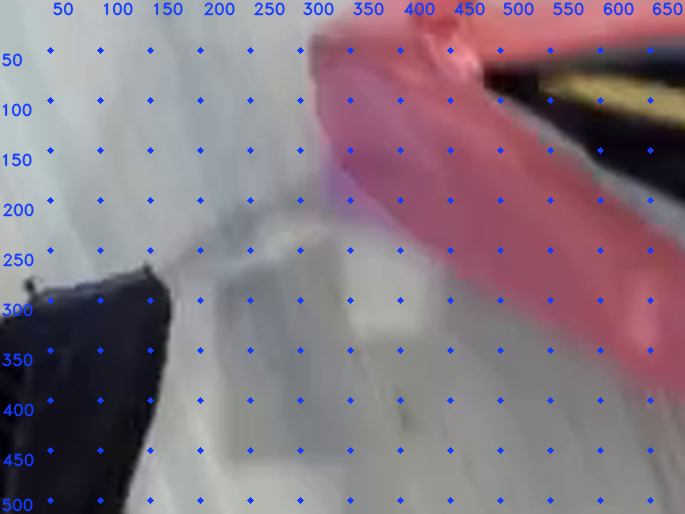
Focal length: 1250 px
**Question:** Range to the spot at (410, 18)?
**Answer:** 342 mm.

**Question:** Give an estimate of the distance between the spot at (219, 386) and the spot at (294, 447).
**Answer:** 34 mm.

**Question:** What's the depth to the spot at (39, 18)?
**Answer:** 428 mm.

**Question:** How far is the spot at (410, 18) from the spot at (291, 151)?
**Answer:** 96 mm.

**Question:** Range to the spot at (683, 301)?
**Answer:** 343 mm.

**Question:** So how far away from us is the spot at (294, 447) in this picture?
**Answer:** 437 mm.

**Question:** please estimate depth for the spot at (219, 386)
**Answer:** 437 mm.

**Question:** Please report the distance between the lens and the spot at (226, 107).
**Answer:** 426 mm.

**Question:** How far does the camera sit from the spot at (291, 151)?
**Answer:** 426 mm.

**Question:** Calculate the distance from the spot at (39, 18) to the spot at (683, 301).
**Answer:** 234 mm.

